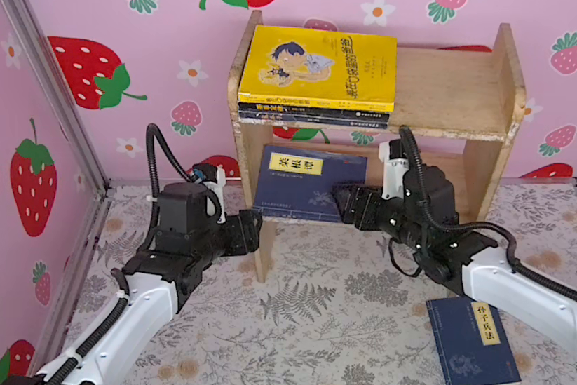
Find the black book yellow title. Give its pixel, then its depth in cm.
(320, 116), 70.8 cm
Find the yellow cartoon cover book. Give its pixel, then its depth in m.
(303, 67), 0.722 m
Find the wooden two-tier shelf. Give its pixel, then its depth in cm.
(468, 95), 75.2 cm
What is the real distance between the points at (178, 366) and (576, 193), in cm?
99.4
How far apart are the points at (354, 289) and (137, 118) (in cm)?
60.9
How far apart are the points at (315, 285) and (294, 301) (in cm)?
5.5
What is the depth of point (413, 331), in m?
0.99
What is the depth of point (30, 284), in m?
1.00
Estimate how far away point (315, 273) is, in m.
1.08
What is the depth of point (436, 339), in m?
0.97
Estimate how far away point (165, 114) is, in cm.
113.3
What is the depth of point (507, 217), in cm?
118.0
